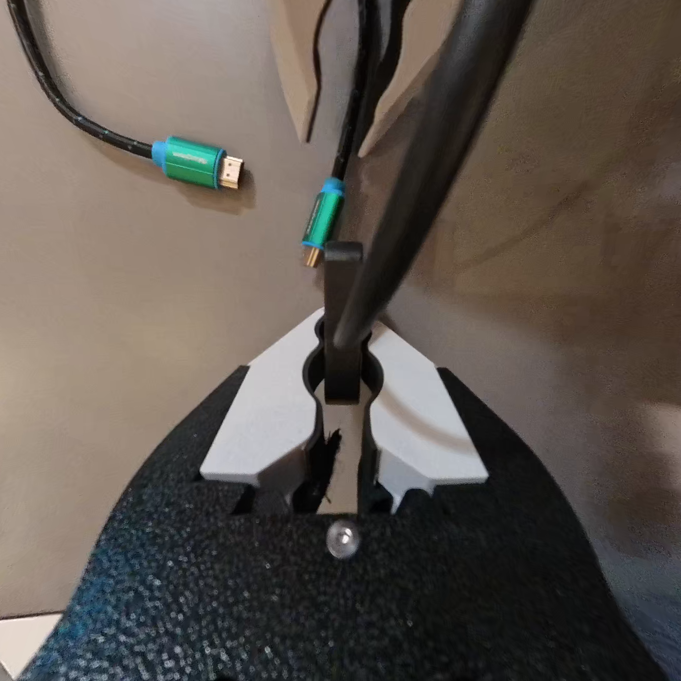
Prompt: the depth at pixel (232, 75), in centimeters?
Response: 13.7 cm.

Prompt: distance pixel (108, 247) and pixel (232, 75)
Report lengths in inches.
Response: 4.4 in.

